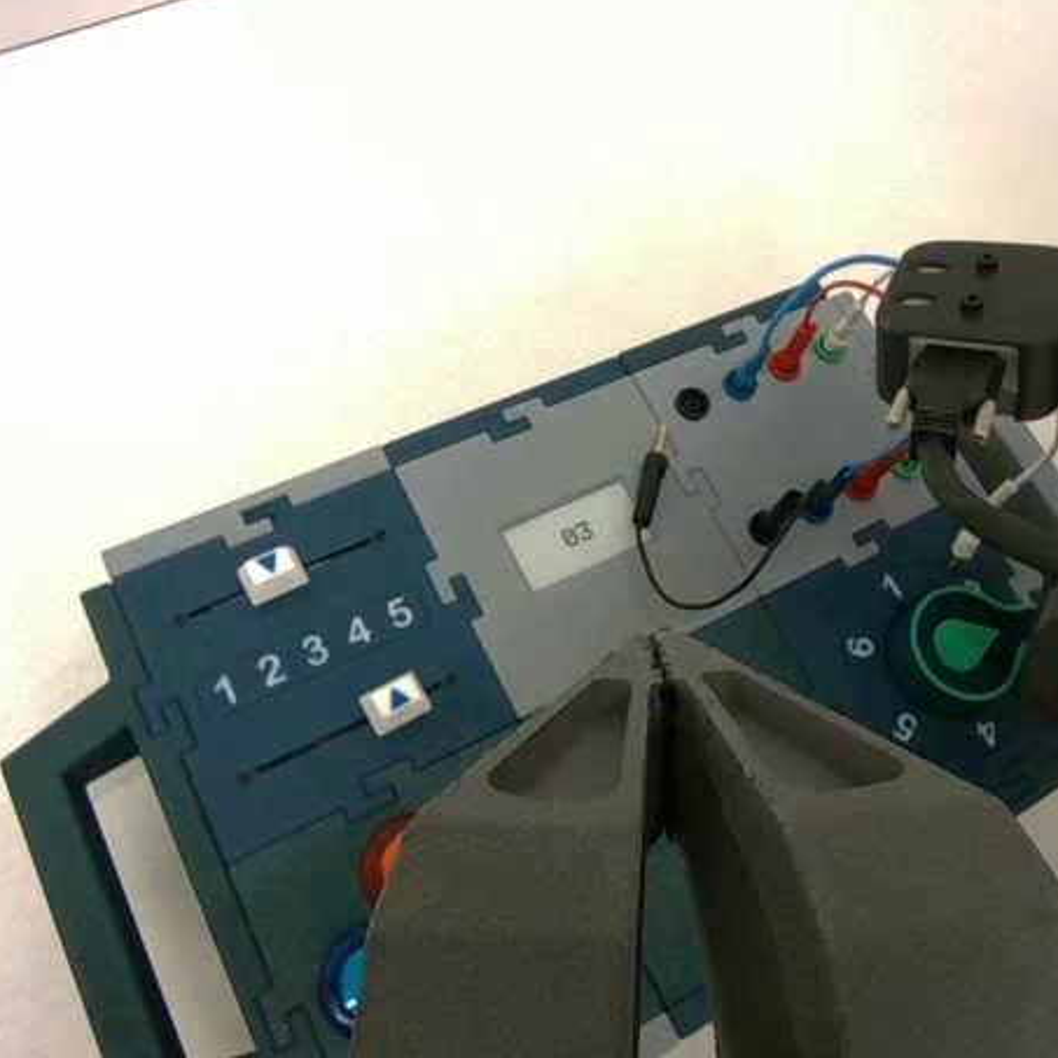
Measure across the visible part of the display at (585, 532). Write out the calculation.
True span ≈ 4.6 cm
Opposite edges: (516, 563), (630, 513)
Span in the image = √((630 − 516)² + (563 − 513)²) = 124 px
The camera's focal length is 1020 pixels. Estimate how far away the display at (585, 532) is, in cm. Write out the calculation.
Distance from the camera = focal length × true span ÷ span in the image = 1020 × 4.6 ÷ 124 = 37.8 cm
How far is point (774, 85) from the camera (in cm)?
58.8
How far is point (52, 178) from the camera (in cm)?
46.9
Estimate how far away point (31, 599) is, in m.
0.392
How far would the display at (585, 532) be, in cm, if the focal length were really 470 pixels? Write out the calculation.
Distance from the camera = focal length × true span ÷ span in the image = 470 × 4.6 ÷ 124 = 17.4 cm
